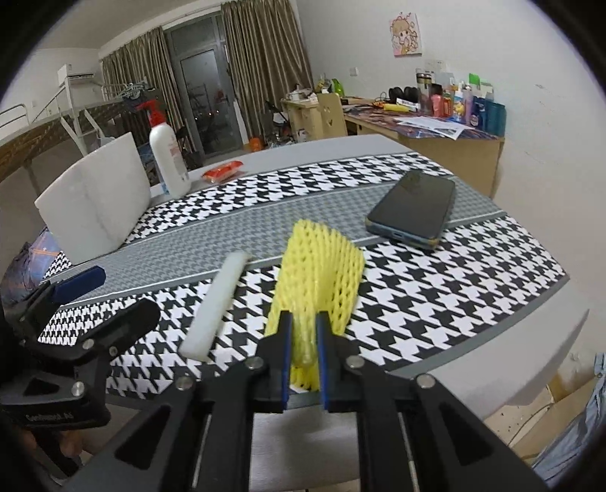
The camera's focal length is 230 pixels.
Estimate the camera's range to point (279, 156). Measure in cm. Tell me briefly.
Point (279, 156) appears at a camera distance of 45 centimeters.
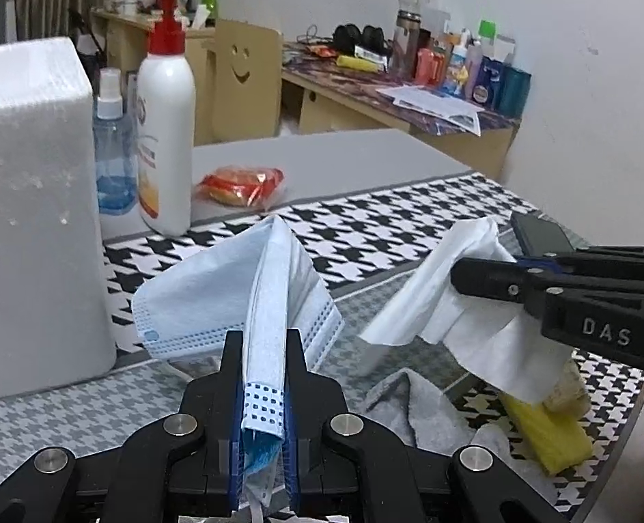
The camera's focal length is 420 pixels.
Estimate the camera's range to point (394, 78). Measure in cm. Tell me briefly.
Point (394, 78) appears at a camera distance of 116 centimeters.
